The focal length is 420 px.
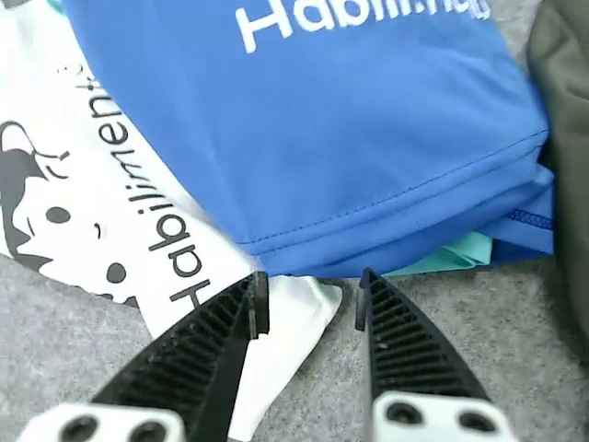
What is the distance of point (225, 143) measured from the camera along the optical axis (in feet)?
0.515

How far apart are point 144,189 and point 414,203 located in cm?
10.9

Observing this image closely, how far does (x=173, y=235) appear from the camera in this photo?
174 mm

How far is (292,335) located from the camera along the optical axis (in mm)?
188

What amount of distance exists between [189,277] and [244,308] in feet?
0.209

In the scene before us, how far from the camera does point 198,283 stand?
0.174 m

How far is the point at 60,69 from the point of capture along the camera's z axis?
0.194 meters

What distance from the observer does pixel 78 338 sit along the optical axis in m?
0.234

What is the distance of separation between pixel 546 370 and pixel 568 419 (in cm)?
2.8

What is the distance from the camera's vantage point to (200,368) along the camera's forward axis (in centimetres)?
9.0

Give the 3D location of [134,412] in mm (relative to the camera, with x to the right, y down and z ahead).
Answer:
(-26, 34, 73)

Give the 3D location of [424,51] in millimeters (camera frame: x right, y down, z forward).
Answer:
(53, -62, 157)

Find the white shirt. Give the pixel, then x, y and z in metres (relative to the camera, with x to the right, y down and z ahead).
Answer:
(83, 184), at (-0.085, -0.013, 0.179)

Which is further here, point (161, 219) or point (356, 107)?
point (161, 219)

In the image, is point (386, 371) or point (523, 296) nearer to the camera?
point (386, 371)

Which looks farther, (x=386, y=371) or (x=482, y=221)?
(x=482, y=221)

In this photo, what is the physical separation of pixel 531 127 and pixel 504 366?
12.6 centimetres

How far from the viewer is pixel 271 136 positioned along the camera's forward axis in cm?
15.3
